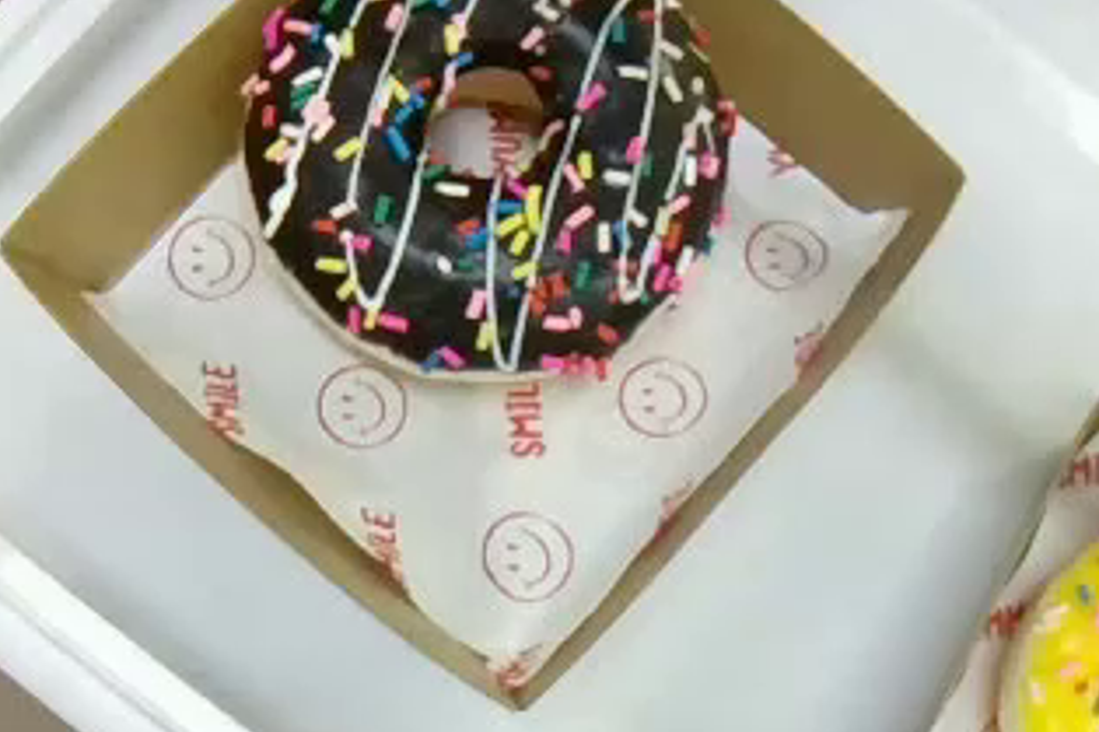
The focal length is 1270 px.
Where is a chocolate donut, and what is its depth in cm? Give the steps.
Location: (530, 264)
Opposite edges: (246, 147), (726, 147)
Span in the image = 726 - 246 = 480 px
True span ~ 9.0 cm
Distance = focal length * true span / span in the image = 1270 * 9.0 / 480 = 23.8 cm
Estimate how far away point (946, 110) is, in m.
0.28
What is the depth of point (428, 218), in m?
0.22
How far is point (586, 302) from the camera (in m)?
0.23
